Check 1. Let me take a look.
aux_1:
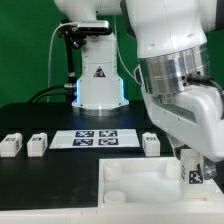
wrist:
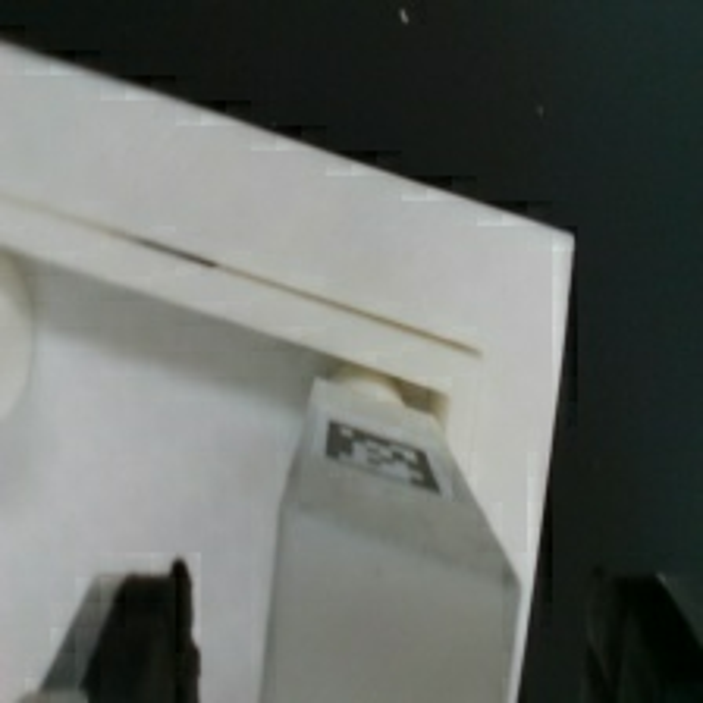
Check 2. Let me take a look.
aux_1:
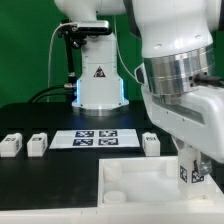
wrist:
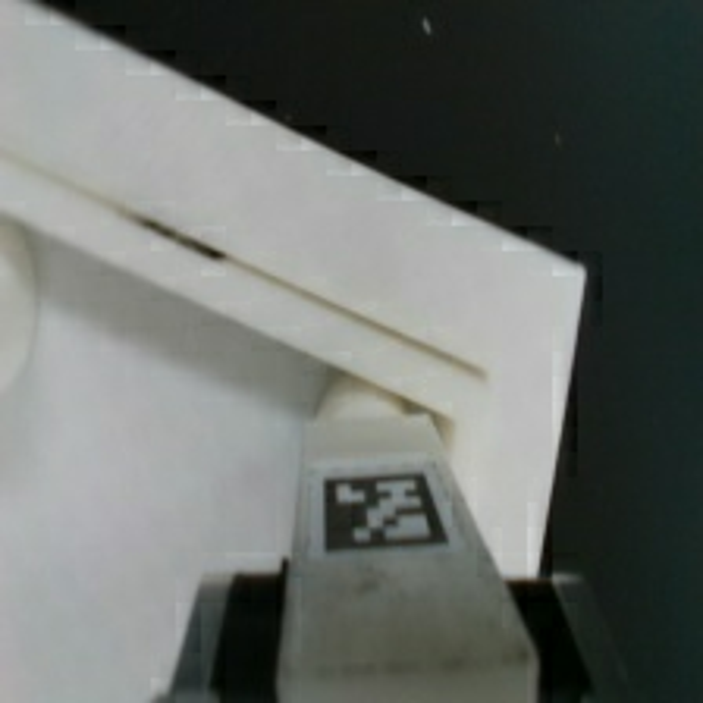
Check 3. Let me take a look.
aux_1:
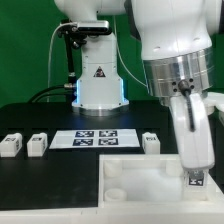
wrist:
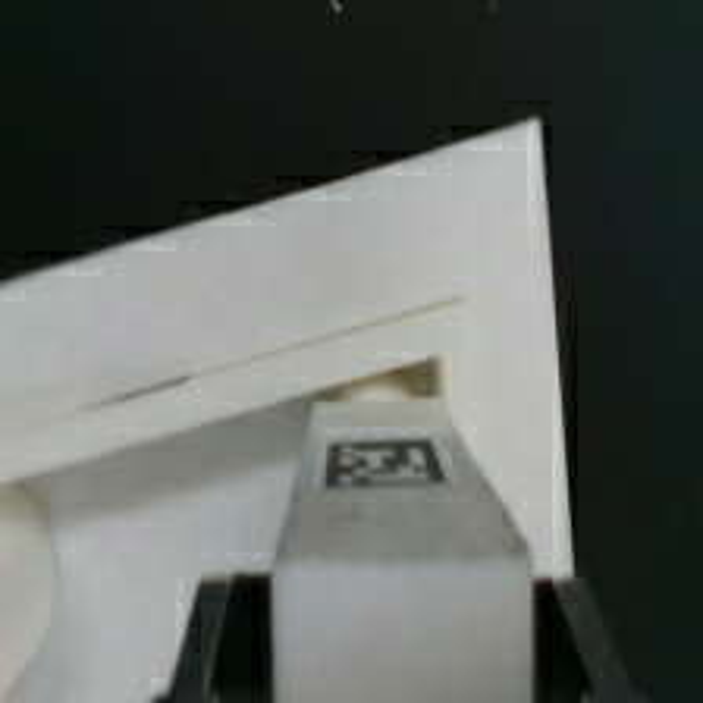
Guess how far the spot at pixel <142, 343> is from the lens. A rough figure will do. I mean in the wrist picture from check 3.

Roughly 5 inches from the viewpoint.

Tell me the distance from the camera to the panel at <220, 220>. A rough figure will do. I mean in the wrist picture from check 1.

About 5 inches from the camera.

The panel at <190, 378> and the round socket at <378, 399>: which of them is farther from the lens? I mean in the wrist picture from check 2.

That's the panel.

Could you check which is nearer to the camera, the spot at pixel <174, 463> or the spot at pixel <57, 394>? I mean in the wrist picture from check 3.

The closer one is the spot at pixel <57, 394>.

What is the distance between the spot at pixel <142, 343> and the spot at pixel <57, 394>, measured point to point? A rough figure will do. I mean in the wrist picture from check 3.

roughly 1 inch

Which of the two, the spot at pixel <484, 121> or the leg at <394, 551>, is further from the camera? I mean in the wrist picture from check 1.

The spot at pixel <484, 121> is more distant.

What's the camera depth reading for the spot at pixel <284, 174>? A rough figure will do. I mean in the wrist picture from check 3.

It's roughly 6 inches from the lens.

